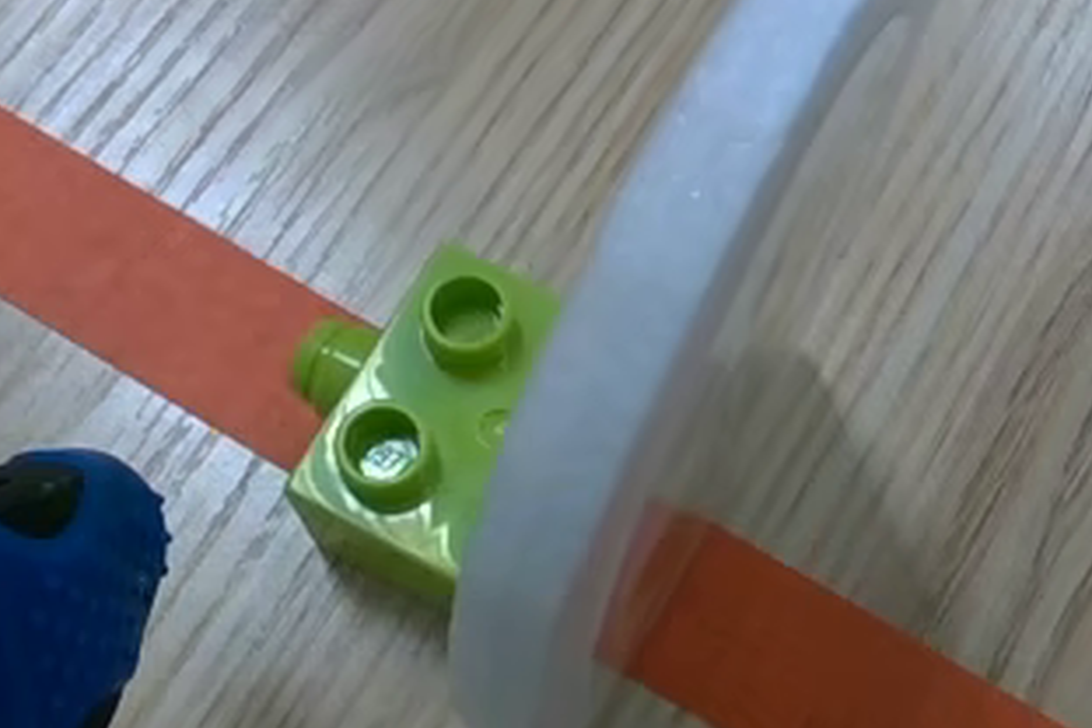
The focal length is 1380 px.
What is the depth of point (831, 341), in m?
0.167
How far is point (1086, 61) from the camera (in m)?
0.181
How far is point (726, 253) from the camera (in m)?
0.068
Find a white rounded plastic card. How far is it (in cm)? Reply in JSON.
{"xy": [645, 435], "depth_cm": 7.0}
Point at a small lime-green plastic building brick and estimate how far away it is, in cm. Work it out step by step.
Pixel: (414, 400)
Edge pixels: (342, 558), (458, 250)
Size in the image = sqrt((458 - 342)**2 + (558 - 250)**2) = 329 px
Actual size ~ 3.5 cm
Depth = focal length * actual size / size in the image = 1380 * 3.5 / 329 = 14.7 cm
